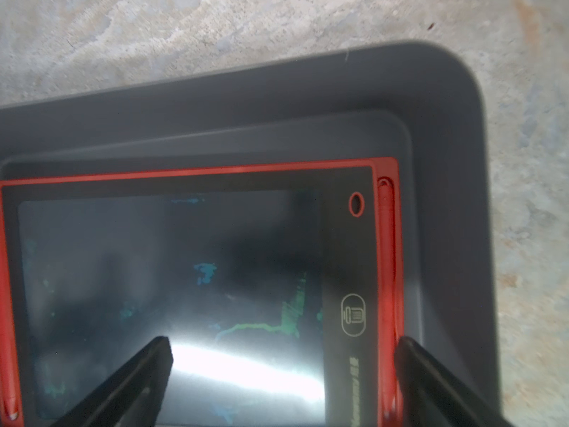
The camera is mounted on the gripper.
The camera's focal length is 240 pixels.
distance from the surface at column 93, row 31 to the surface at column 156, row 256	5.4 inches.
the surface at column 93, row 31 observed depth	5.8 inches.
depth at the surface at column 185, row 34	5.5 inches.
